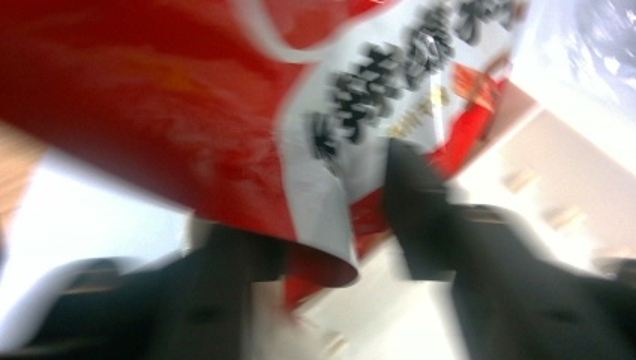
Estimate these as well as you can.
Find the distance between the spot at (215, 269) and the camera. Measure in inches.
2.4 inches
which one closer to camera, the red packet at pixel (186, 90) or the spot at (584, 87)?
the red packet at pixel (186, 90)
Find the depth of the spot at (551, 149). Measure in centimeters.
15.0 centimeters
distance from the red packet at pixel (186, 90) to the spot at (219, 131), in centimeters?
1.0 centimeters
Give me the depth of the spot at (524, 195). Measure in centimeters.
17.4 centimeters
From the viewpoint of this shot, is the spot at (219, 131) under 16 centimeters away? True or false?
true
